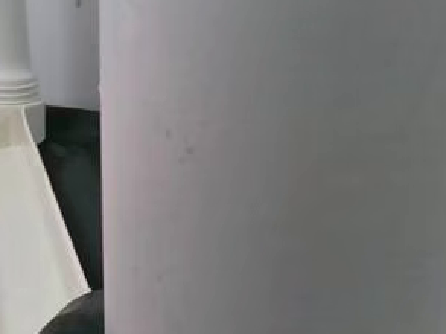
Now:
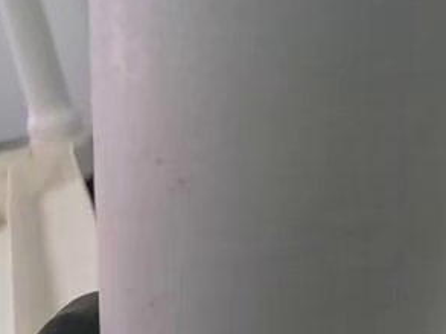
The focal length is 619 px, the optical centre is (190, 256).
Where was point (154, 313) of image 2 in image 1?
moved
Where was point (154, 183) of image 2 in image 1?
moved
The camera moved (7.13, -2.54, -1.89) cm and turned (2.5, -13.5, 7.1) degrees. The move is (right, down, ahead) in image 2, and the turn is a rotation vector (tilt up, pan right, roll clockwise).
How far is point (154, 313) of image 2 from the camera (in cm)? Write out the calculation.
In image 1: it moved, so can't triangulate
Depth ≈ 5.4 cm
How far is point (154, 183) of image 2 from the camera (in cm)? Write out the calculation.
In image 1: it moved, so can't triangulate
Depth ≈ 5.3 cm
